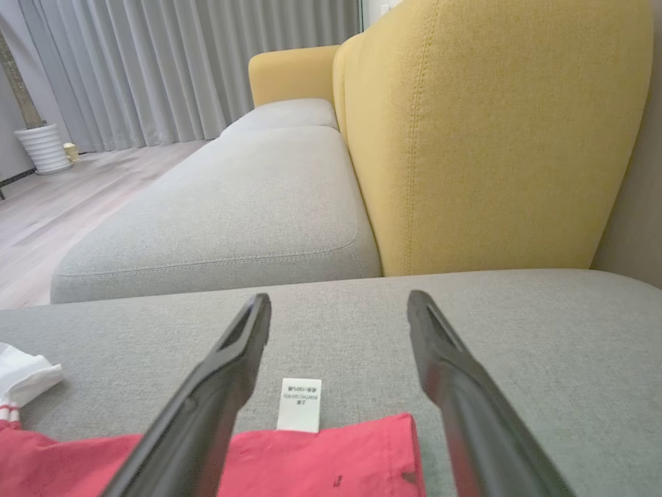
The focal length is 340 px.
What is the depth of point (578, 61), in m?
0.350
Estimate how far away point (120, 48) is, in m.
3.014
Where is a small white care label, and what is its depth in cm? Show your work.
Location: (300, 404)
Edges: (297, 431), (301, 378)
Size in pixels = √((301 - 297)² + (431 - 378)²) = 53 px
Real size ≈ 3.2 cm
Distance = focal length × real size / size in pixels = 340 × 3.2 / 53 = 20.5 cm
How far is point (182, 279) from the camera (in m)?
0.528
